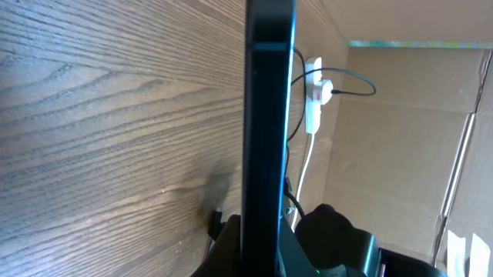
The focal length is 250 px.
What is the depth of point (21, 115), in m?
0.16
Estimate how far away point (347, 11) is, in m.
0.68
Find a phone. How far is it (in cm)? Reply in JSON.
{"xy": [268, 115], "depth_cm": 5.7}
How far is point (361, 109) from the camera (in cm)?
102.0
